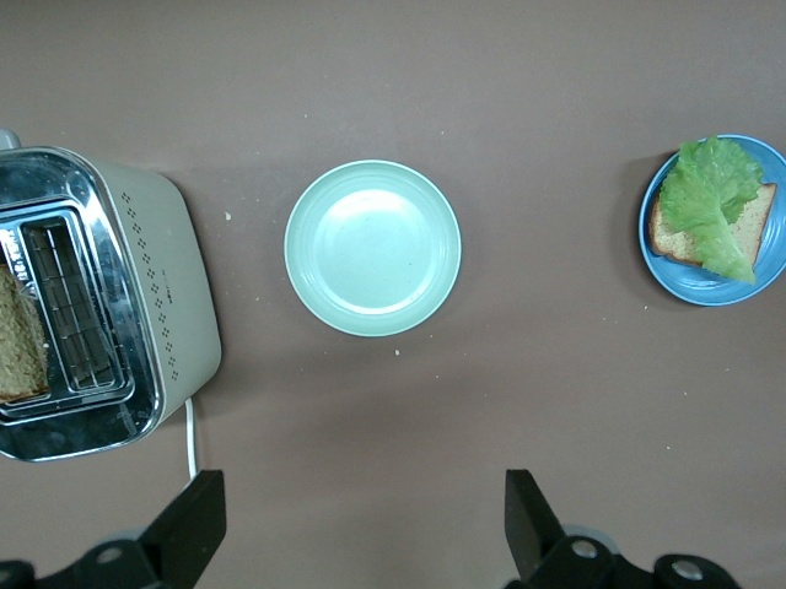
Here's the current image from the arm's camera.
required vertical gripper shift to the mint-green plate at (372, 242), wrist frame: Up 0.09 m.
tip-to-toaster at (100, 244) offset: Left 0.22 m / up 0.09 m / forward 0.21 m.
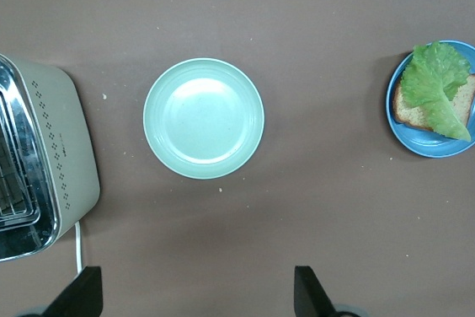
required vertical gripper shift to the toaster at (18, 124), wrist frame: Up 0.07 m.
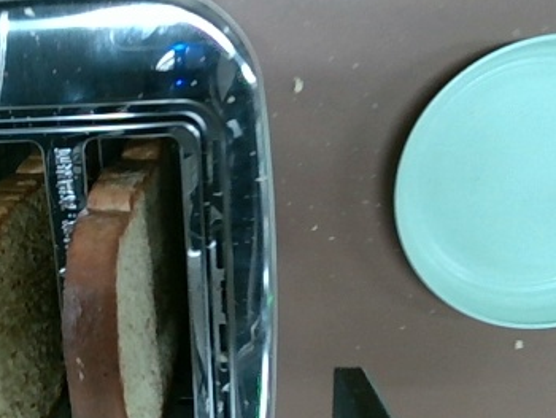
required vertical gripper shift to the mint-green plate at (545, 177), wrist frame: Up 0.02 m.
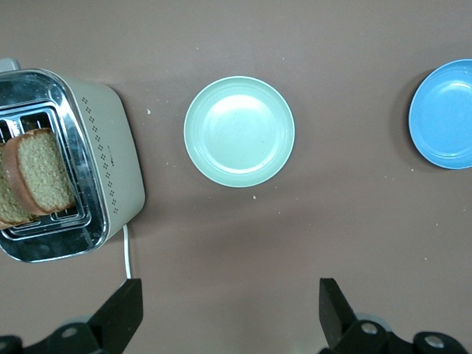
required vertical gripper shift to the mint-green plate at (238, 121), wrist frame: Up 0.12 m.
